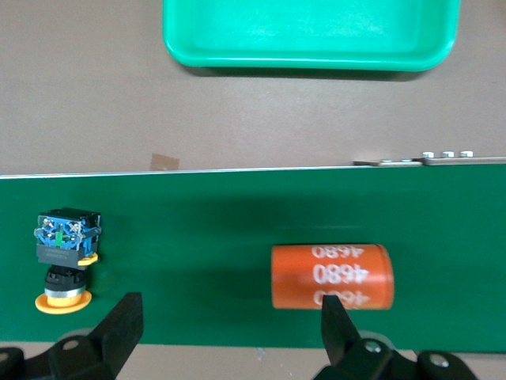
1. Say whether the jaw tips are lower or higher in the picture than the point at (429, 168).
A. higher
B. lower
B
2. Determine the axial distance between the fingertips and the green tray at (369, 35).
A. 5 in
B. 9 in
A
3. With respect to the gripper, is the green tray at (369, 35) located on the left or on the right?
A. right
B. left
A
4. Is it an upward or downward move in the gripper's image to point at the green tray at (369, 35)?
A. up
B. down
A
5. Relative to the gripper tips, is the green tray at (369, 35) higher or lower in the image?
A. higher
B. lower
A
